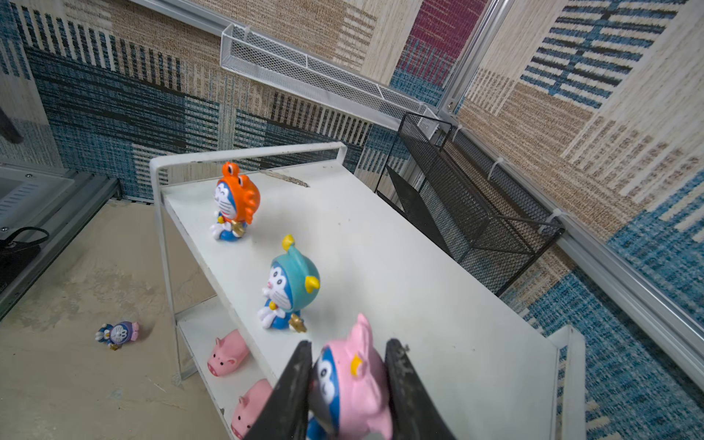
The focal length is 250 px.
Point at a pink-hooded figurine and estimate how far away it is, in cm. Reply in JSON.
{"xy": [348, 396], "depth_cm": 7.3}
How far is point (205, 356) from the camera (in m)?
0.270
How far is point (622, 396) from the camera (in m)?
0.284
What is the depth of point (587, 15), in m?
0.359
